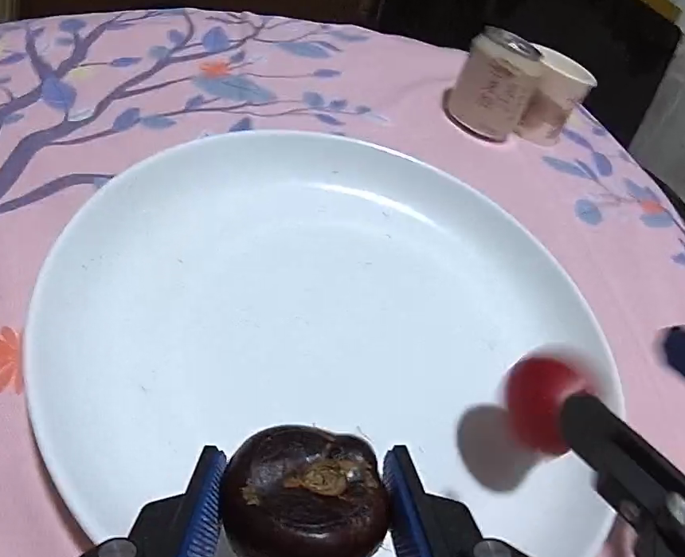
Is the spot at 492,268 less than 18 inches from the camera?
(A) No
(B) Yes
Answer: (B) Yes
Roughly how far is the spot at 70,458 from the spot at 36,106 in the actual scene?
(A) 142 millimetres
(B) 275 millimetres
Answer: (B) 275 millimetres
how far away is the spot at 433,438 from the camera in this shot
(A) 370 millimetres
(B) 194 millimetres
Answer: (B) 194 millimetres
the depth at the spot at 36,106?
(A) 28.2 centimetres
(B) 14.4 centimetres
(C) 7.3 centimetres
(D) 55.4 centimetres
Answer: (A) 28.2 centimetres
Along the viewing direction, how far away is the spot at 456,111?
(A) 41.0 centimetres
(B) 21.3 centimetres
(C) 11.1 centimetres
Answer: (A) 41.0 centimetres
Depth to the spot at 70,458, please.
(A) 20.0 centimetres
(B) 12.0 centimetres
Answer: (B) 12.0 centimetres
